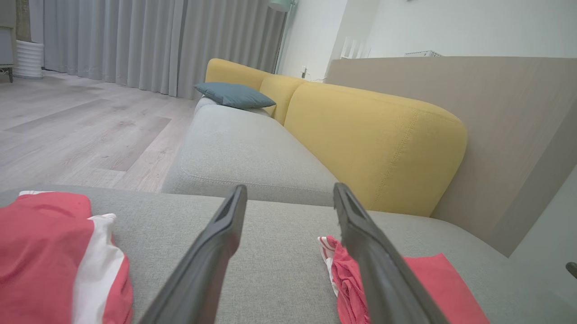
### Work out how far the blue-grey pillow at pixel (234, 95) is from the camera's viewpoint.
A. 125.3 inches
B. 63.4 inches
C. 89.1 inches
B. 63.4 inches

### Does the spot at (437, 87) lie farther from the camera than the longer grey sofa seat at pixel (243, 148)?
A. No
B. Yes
B. Yes

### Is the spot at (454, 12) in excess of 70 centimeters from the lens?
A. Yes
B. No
A. Yes

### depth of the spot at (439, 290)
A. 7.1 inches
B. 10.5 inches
B. 10.5 inches

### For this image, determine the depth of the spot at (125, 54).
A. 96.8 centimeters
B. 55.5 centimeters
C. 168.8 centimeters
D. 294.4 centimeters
D. 294.4 centimeters

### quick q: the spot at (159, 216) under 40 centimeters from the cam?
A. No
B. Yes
B. Yes

